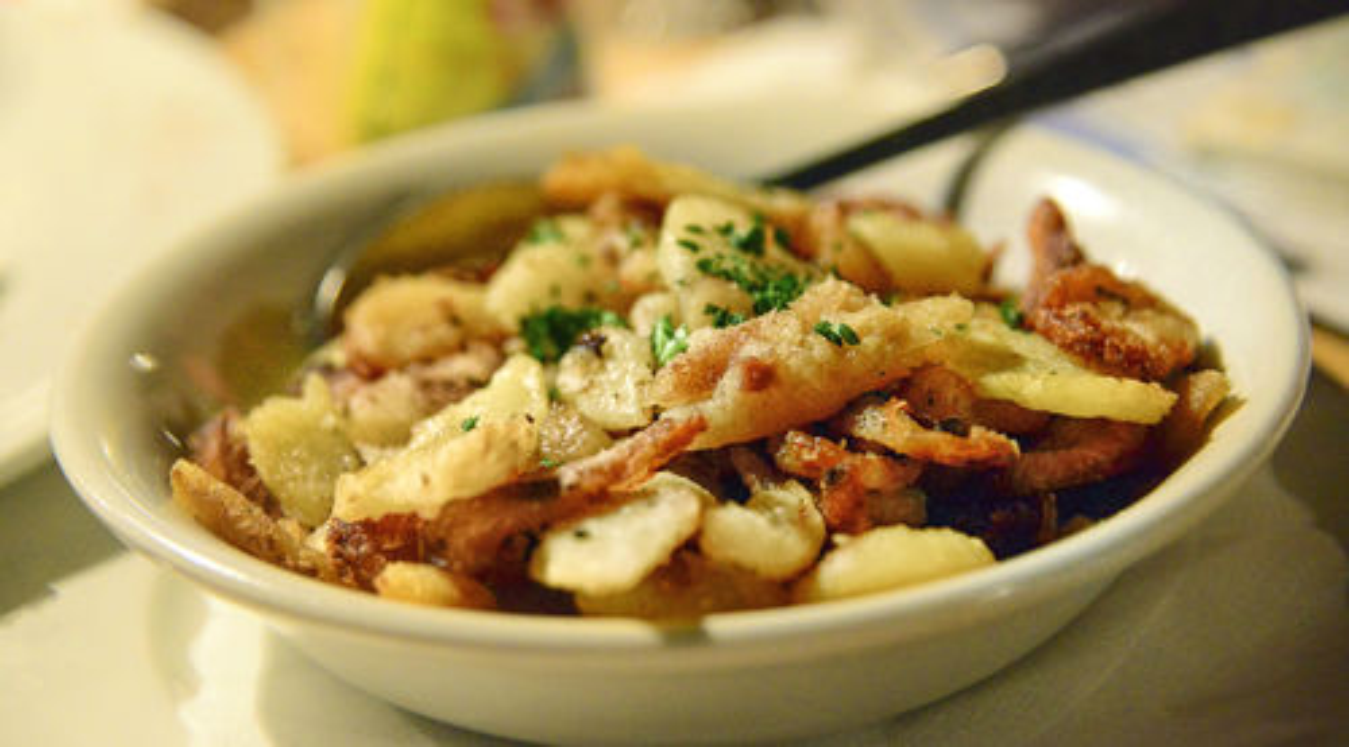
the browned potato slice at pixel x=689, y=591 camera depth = 248 mm
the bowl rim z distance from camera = 234 mm
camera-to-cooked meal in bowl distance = 269 mm
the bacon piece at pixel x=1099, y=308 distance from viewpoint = 303 mm
